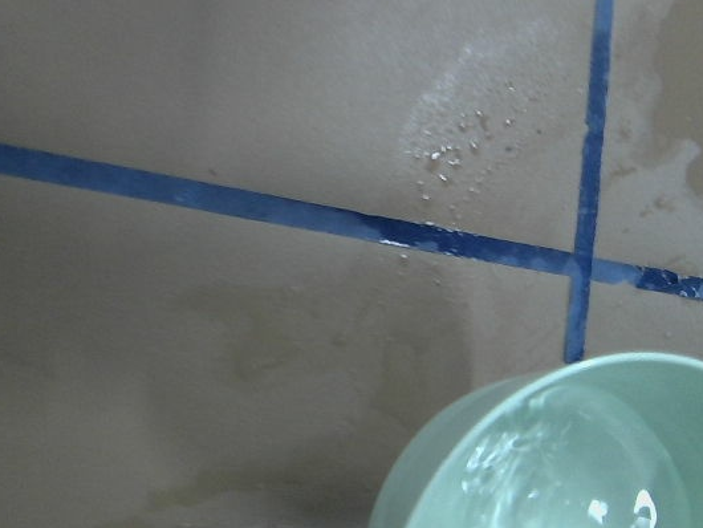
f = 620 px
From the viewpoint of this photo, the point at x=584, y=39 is 26.8 centimeters away.
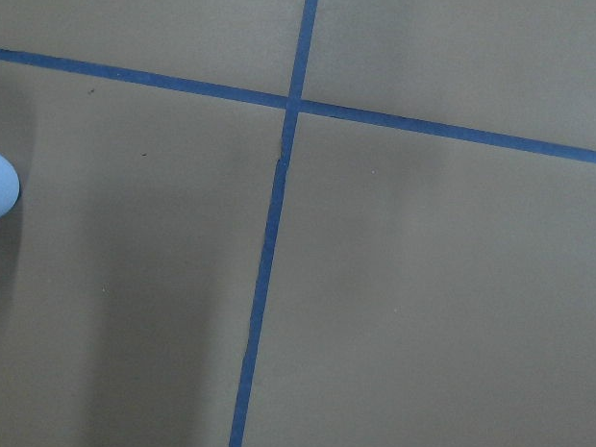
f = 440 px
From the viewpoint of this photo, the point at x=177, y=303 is 35.6 centimeters away.
